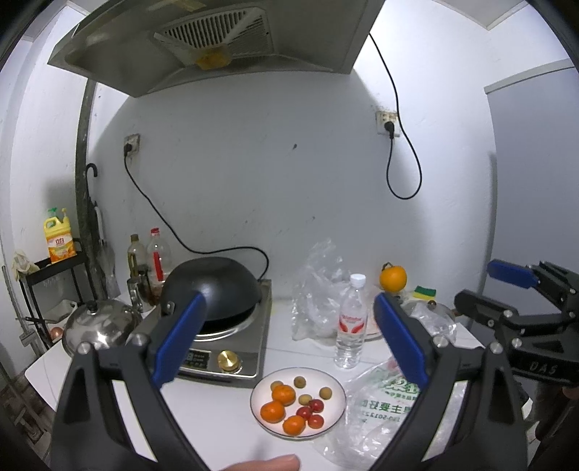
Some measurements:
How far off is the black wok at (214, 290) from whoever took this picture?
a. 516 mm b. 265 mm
a

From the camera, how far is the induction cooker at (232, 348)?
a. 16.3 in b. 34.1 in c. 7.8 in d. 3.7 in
a

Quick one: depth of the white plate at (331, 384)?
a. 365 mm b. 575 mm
a

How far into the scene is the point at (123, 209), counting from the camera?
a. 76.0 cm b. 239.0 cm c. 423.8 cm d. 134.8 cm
a

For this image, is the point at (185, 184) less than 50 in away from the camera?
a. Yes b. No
a

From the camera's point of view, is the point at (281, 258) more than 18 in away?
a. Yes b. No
a

